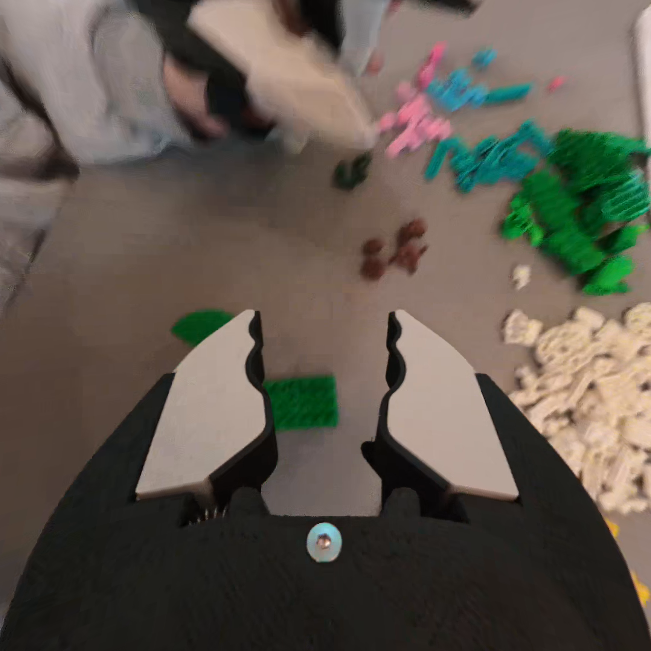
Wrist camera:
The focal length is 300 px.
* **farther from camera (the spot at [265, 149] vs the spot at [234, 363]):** The spot at [265, 149]
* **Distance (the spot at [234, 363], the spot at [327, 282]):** 14 centimeters
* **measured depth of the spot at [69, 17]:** 20 centimeters
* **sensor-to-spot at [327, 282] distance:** 22 centimeters
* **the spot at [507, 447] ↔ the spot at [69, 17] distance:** 33 centimeters
